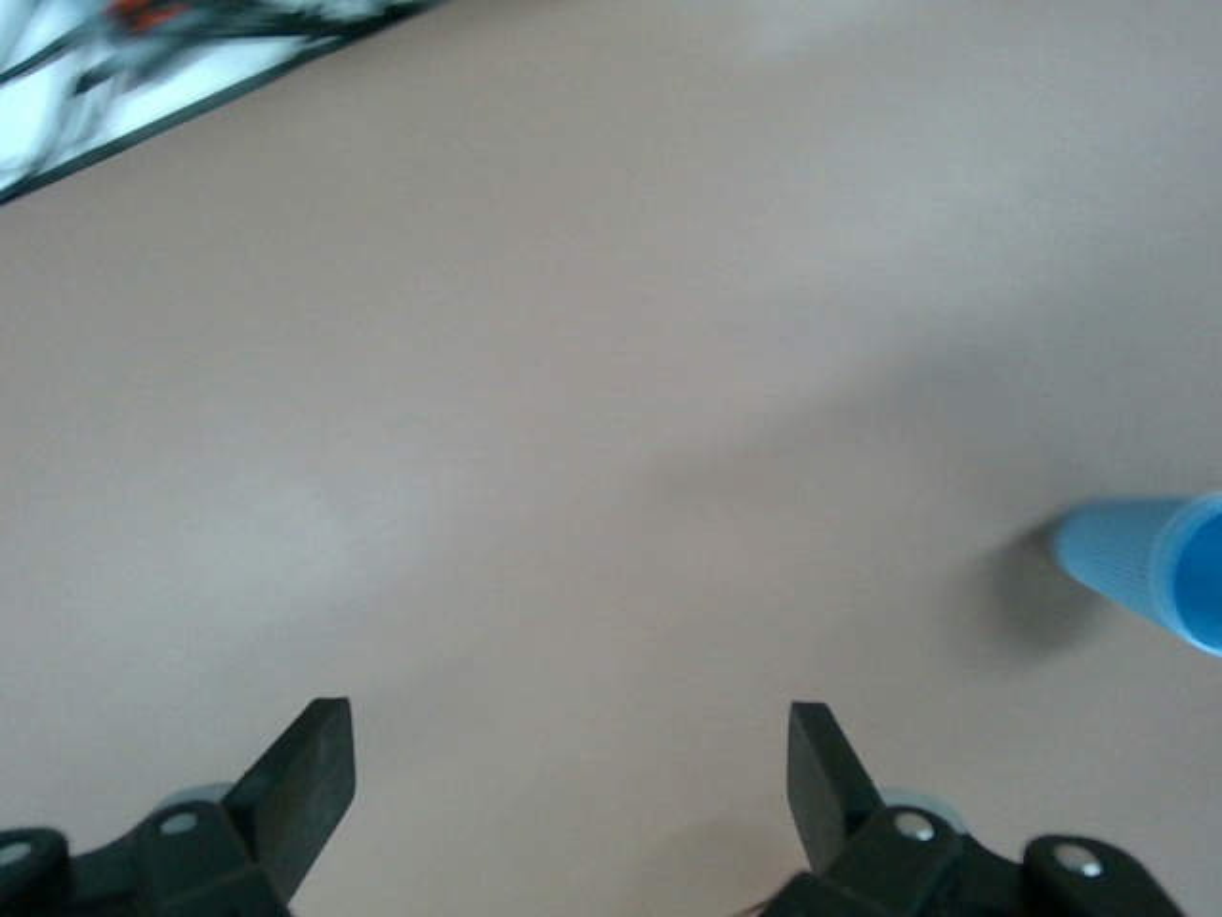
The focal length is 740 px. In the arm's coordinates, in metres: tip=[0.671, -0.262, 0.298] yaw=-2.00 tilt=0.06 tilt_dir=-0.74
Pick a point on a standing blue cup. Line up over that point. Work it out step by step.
Standing blue cup: pixel (1148, 574)
Going straight down, the gripper lands at: (592, 553)
Gap right in the picture ≈ 0.285 m
Gap up in the picture ≈ -0.003 m
Picture right, in the arm's axes = (cos(yaw), sin(yaw)) = (cos(-2.00), sin(-2.00)) = (-0.416, -0.909)
Picture up, in the arm's axes = (-sin(yaw), cos(yaw)) = (0.909, -0.416)
Move = gap right · picture right + gap up · picture up = 0.285 · (-0.416, -0.909) + (-0.003) · (0.909, -0.416) = (-0.121, -0.258) m
New position = tip + move = (0.671, -0.262) + (-0.121, -0.258) = (0.550, -0.520) m
Distance to move = √((-0.121)² + (-0.258)²) = 0.285 m
Lined up to begin with (within 0.02 m)? 0.285 ≥ 0.02, so no
